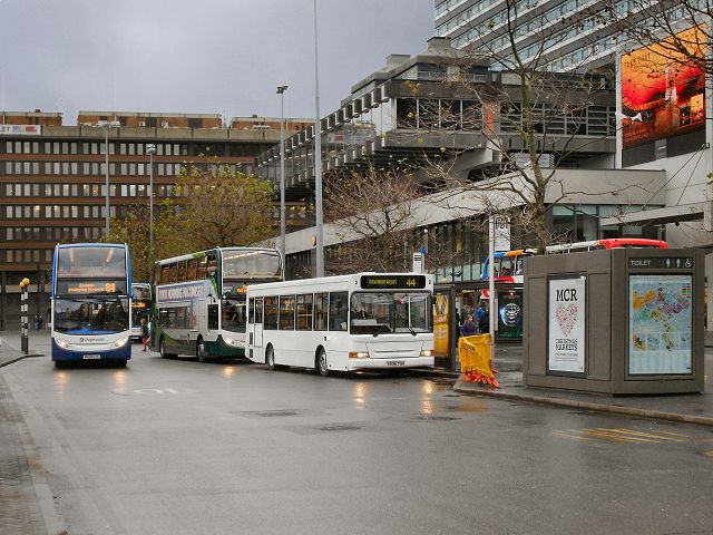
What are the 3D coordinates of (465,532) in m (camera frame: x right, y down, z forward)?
(0.81, 1.96, 7.73)

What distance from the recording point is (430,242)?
56.8 metres

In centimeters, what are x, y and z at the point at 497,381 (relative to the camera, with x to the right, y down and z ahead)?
(321, 260, 2372)

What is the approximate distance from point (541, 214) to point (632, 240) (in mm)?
17581

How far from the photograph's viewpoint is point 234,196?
62.4 m

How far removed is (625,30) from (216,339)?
975 inches

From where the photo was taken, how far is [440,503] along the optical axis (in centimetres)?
891

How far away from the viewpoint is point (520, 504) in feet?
28.9

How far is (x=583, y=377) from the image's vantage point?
1984cm

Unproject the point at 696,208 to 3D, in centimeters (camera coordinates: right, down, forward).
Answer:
(1372, -236, 4203)

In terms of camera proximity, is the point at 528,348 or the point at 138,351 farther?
the point at 138,351

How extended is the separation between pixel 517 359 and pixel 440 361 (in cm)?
437

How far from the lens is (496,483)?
9.91 m

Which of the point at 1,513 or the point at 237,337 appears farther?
the point at 237,337

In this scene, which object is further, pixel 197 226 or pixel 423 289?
pixel 197 226

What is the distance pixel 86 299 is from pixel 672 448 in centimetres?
2485

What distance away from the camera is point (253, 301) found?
113 feet

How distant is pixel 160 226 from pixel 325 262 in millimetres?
14069

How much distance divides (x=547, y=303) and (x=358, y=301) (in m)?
7.33

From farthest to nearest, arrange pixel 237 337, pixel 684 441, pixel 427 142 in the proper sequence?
1. pixel 427 142
2. pixel 237 337
3. pixel 684 441

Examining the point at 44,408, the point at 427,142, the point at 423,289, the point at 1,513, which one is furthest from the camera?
the point at 427,142

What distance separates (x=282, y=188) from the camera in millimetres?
49375

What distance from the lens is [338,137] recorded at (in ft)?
216
